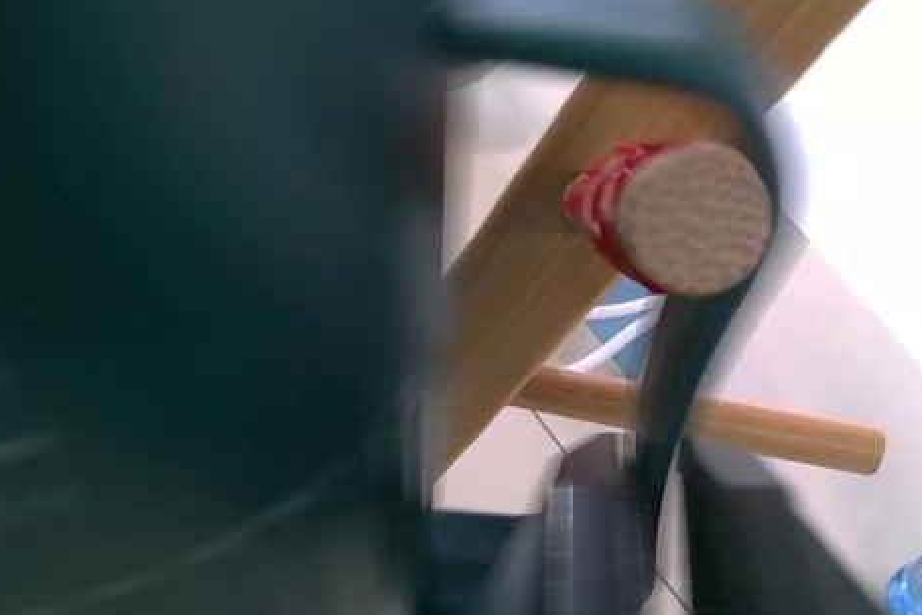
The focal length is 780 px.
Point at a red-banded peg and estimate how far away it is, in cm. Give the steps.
Pixel: (690, 219)
Edge pixels: (668, 142), (668, 294)
Span in the image = 294 − 142 = 152 px
Real span ≈ 1.3 cm
Distance = focal length × real span ÷ span in the image = 780 × 1.3 ÷ 152 = 6.7 cm
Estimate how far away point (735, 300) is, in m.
0.076
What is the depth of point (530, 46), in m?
0.062
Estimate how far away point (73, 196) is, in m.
0.054
